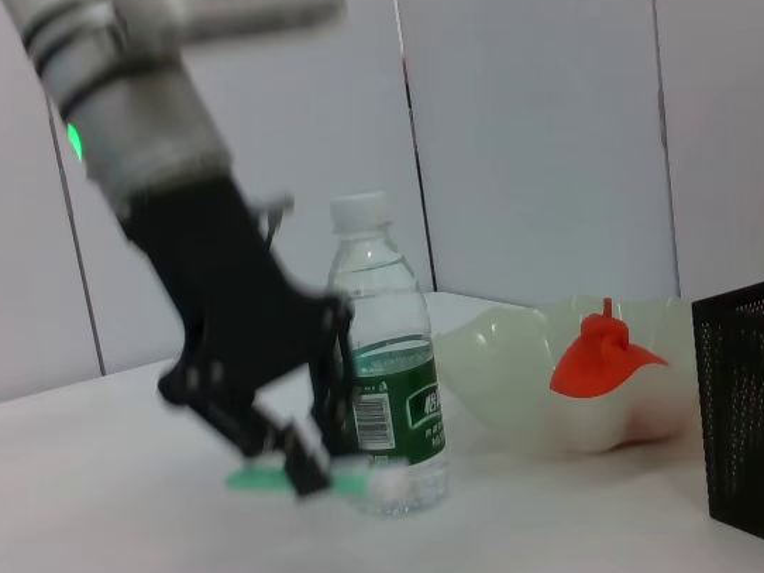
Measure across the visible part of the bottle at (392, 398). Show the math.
True span ≈ 17.5 cm
Edge pixels: (363, 194), (409, 510)
Apparent span = √((409 - 363)² + (510 - 194)²) = 319 px
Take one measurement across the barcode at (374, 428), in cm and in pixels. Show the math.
True span ≈ 2.9 cm
Edge pixels: (370, 396), (377, 449)
Apparent span = √((377 - 370)² + (449 - 396)²) = 53 px
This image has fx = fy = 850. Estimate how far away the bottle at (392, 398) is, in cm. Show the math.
Depth = focal length · true span / apparent span = 850 · 17.5 / 319 = 46.6 cm
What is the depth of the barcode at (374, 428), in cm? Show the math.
Depth = focal length · true span / apparent span = 850 · 2.9 / 53 = 46.5 cm
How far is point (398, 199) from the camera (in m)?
1.046
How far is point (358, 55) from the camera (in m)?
1.006
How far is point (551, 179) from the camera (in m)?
0.850
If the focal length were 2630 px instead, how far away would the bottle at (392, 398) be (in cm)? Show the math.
Depth = focal length · true span / apparent span = 2630 · 17.5 / 319 = 144.3 cm
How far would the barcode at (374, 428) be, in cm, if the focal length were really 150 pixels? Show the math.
Depth = focal length · true span / apparent span = 150 · 2.9 / 53 = 8.2 cm
